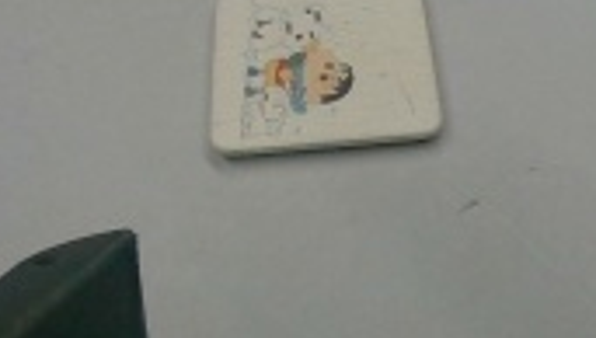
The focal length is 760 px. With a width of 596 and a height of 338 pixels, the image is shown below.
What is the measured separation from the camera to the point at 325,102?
0.642 feet

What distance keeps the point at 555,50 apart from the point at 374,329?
9.6 cm

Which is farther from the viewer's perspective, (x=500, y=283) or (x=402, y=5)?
(x=402, y=5)

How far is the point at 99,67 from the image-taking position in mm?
220

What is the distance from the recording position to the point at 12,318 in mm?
76

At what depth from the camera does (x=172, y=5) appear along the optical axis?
0.760 ft

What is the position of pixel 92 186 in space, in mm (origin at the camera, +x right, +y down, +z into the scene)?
(-49, 5, 197)

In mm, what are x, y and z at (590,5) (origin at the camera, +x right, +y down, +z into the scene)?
(85, -48, 212)

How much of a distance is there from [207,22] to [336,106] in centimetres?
5.4

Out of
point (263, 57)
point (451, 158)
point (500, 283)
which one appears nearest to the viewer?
point (500, 283)

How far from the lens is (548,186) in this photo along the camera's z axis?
0.179 metres

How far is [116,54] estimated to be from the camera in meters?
0.223

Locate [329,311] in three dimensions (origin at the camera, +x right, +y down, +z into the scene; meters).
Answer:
(0.007, 0.032, 0.168)

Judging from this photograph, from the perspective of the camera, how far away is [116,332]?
0.292 ft

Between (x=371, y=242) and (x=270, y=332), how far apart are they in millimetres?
31

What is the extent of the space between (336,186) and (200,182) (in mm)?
33

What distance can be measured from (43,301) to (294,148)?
11.5 cm

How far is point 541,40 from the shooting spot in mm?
207

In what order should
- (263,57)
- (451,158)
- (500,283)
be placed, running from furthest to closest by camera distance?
(263,57), (451,158), (500,283)

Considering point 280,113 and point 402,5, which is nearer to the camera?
point 280,113

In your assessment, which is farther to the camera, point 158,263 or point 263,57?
point 263,57

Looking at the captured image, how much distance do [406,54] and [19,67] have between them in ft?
0.346

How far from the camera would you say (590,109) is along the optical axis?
19.1 centimetres
